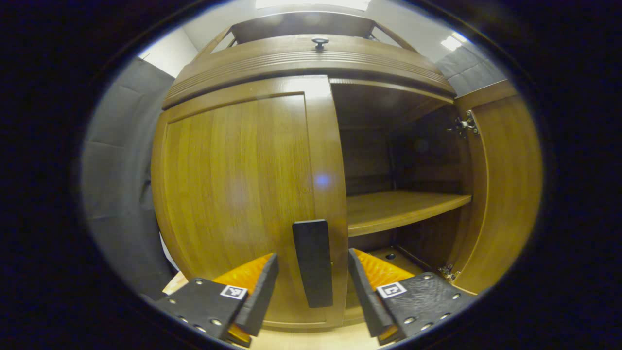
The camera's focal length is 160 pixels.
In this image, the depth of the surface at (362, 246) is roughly 0.358 meters.
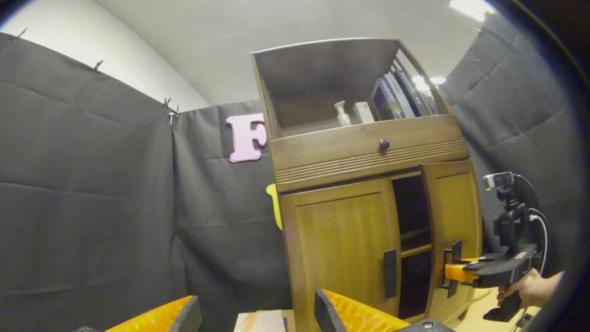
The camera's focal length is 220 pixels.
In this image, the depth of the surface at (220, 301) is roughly 0.823 meters.
